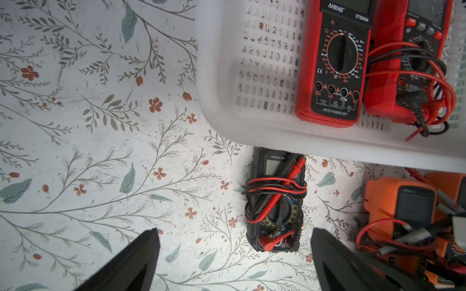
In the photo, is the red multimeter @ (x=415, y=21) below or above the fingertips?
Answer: above
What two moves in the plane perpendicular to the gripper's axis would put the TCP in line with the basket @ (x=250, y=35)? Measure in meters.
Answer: 0.023 m right, then 0.112 m up
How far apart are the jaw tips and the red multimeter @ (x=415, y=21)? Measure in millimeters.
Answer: ~313 mm
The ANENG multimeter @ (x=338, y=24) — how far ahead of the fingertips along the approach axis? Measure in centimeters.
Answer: ~18.3 cm
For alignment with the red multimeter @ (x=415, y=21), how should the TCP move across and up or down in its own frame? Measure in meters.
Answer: 0.223 m right, then 0.125 m up
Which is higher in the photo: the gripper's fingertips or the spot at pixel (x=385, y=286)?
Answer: the gripper's fingertips
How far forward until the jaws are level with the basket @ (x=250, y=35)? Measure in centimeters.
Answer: ~19.2 cm
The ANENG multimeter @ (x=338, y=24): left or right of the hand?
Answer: right
